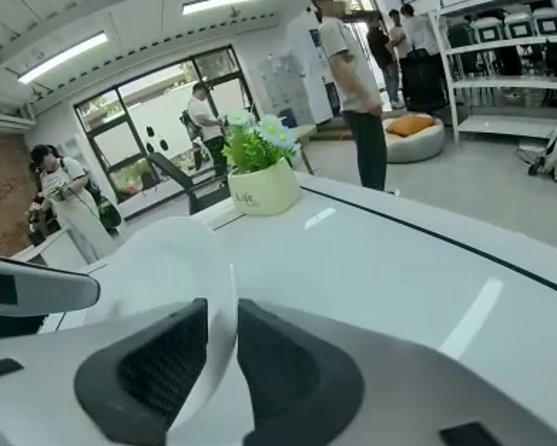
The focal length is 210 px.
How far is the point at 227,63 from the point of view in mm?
3650

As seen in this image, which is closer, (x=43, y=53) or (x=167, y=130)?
(x=43, y=53)

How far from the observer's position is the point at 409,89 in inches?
96.70

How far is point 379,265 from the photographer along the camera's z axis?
210mm

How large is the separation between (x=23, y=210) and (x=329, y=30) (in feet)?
13.77

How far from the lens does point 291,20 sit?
3.57 m

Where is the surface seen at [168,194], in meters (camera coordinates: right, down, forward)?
(-2.125, -0.534, 3.789)

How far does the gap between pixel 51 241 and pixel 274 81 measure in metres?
4.19

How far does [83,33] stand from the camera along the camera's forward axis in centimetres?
132.0

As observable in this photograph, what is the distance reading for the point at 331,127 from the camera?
13.055 feet

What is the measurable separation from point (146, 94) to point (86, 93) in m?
1.16

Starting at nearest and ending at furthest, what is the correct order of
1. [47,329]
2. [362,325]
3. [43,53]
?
[362,325], [47,329], [43,53]

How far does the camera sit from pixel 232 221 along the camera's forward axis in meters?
0.38

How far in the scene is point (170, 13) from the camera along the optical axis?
1.97 m

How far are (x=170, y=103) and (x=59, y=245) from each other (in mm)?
3462

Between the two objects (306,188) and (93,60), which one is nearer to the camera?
(306,188)

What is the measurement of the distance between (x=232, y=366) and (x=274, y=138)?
0.26m

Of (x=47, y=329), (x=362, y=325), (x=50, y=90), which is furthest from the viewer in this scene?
(x=50, y=90)

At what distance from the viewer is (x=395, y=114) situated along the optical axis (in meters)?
2.85

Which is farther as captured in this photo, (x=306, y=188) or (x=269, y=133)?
(x=306, y=188)

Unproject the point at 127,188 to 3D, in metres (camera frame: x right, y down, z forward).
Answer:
(-2.917, -0.625, 3.463)

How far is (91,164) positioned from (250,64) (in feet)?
11.95

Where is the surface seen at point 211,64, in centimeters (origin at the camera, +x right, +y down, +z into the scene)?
(-121.3, -321.6, 351.0)
